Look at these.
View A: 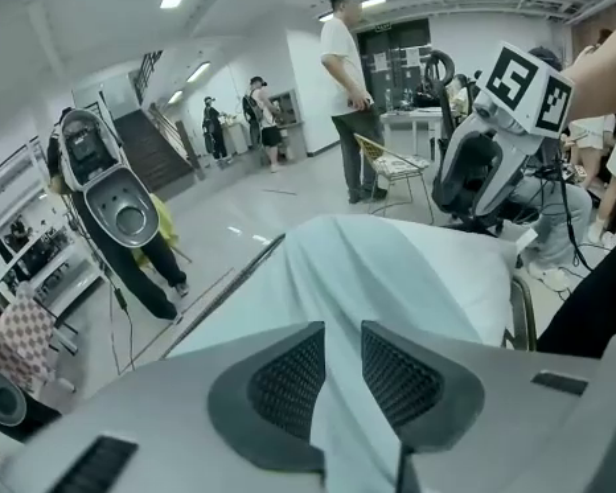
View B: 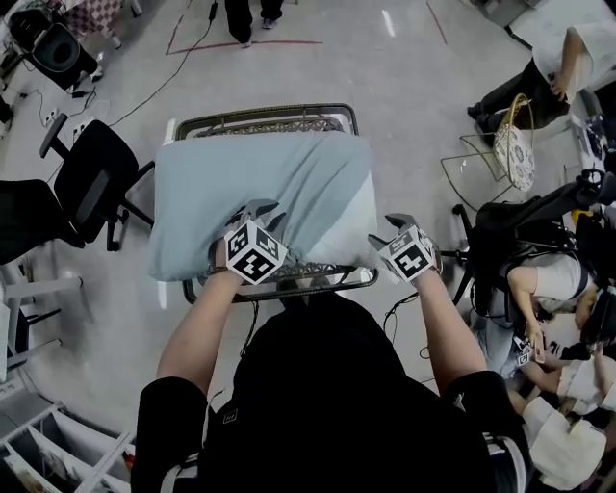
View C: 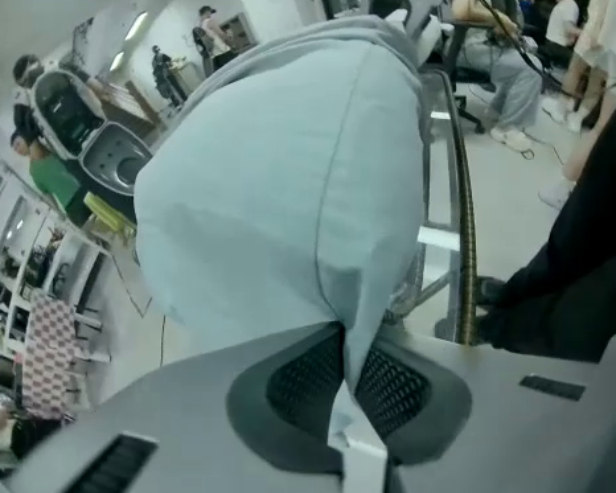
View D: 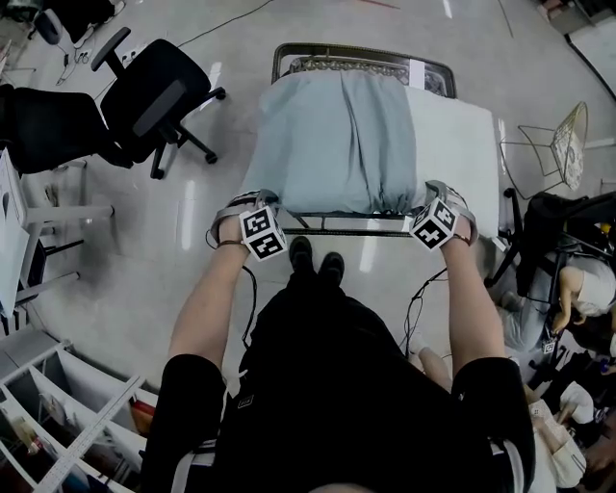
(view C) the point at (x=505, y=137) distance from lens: 0.74 metres.
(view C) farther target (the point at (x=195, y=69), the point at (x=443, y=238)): The point at (x=195, y=69).
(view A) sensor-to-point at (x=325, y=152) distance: 3.63 metres.
